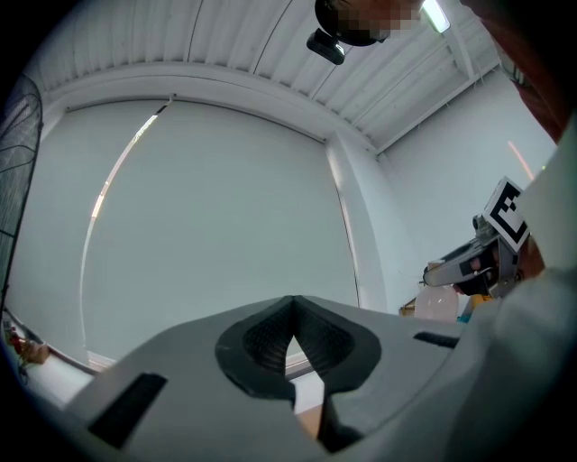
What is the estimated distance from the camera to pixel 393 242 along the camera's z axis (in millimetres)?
1102

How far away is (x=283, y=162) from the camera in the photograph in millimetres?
1072

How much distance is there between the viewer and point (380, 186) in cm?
141.7

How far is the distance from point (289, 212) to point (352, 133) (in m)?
1.556

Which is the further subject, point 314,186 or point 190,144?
point 314,186

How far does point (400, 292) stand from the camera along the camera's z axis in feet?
3.006

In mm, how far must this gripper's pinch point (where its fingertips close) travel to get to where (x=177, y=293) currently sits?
676

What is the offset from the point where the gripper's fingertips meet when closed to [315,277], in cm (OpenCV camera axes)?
(16.6, 26.2, 73.9)

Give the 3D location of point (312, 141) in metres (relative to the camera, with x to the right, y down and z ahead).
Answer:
(0.276, -1.054, 1.455)

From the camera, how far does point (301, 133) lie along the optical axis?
1406 mm

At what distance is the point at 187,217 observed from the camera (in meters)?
0.607

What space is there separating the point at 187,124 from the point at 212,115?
0.255 meters

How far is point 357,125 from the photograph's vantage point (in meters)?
1.620

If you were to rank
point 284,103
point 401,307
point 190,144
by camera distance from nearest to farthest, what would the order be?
point 190,144
point 401,307
point 284,103

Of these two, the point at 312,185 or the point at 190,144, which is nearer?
the point at 190,144

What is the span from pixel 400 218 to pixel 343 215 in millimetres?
936

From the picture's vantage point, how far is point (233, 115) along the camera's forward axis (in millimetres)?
1018

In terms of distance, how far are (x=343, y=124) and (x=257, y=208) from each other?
5.271 ft

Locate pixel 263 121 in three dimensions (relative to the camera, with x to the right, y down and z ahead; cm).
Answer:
(-26.5, -111.6, 118.0)

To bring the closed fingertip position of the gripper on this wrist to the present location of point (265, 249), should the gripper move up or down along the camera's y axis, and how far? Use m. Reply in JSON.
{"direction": "down", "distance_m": 0.062}

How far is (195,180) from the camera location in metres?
0.685

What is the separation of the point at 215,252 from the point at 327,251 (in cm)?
73.6

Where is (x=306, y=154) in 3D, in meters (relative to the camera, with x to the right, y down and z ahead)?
(0.180, -0.759, 1.281)

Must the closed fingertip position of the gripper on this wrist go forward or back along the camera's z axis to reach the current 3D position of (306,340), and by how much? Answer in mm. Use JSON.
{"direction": "back", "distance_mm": 20}

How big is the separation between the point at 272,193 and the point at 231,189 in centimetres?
27.5

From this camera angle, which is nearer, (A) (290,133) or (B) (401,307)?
(B) (401,307)

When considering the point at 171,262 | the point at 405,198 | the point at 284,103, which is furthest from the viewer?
the point at 405,198
